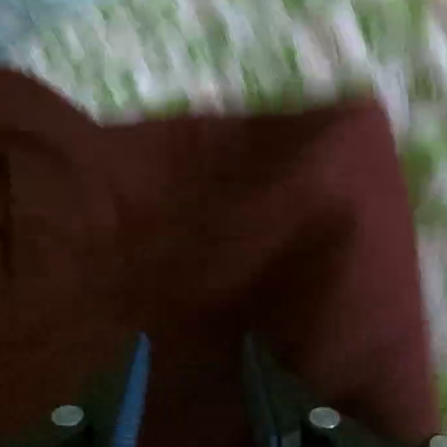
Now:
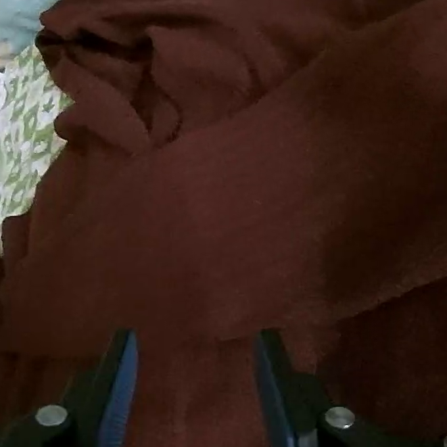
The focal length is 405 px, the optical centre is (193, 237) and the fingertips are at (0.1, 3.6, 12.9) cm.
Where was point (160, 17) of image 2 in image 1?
[25, 140]
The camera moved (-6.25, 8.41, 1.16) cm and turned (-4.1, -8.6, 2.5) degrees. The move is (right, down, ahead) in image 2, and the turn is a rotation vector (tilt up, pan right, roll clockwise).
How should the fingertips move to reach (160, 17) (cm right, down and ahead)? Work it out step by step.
Same point in image 1: (25, 140)
Lens distortion: too large to triangulate
Depth by eye ~ 28.9 cm
Right of the camera ~ -2.7 cm
Down from the camera ~ -17.7 cm
From the fingertips = (right, down, depth) - fingertips = (-2.7, -17.7, 28.9) - (0.1, 3.6, 12.9) = (-2.8, -21.3, 16.0) cm
Between the fingers? no
